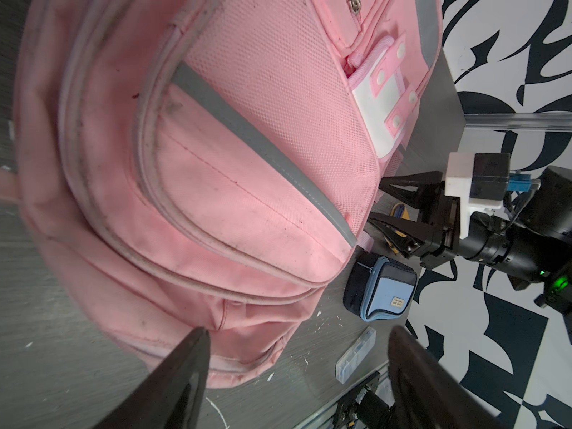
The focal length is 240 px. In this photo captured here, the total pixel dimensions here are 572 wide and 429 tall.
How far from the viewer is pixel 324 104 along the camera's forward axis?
17.0 cm

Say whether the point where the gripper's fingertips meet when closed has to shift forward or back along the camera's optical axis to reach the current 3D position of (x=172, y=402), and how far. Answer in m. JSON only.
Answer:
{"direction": "back", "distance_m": 0.020}

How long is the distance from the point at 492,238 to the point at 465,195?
3.21 inches

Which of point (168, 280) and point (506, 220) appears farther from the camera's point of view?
point (506, 220)

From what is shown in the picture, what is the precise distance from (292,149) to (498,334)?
835 millimetres

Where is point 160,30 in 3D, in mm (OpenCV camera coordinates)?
(-54, -75, 104)

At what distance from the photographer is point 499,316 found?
2.135 feet

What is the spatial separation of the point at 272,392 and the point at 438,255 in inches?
11.10

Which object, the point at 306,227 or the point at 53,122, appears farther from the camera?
the point at 306,227

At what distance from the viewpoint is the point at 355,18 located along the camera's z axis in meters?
0.183

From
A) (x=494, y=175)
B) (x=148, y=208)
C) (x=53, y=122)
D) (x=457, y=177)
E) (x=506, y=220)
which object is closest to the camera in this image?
(x=53, y=122)

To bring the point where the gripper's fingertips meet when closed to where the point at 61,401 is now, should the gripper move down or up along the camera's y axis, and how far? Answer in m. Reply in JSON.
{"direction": "down", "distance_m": 0.072}

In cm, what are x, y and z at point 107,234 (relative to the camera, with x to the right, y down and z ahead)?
(-8.3, 0.8, 11.6)

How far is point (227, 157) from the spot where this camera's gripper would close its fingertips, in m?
0.086

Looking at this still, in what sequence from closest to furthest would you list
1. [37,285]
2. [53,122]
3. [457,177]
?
[53,122] → [37,285] → [457,177]

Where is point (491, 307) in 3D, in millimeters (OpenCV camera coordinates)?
(585, 248, 665)

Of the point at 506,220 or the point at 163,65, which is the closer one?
the point at 163,65

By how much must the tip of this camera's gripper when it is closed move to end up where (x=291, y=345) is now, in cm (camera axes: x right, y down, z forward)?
(0.6, 12.9, 25.6)

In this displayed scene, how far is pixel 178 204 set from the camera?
0.120 metres

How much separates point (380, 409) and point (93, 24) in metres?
0.689

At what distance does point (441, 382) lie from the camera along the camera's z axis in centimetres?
6.8

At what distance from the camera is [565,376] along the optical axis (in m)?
0.557

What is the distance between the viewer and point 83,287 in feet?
0.374

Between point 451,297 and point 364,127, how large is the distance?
75.8 cm

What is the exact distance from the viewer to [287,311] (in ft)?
0.712

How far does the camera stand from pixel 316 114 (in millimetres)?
169

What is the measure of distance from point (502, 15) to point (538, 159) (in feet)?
1.410
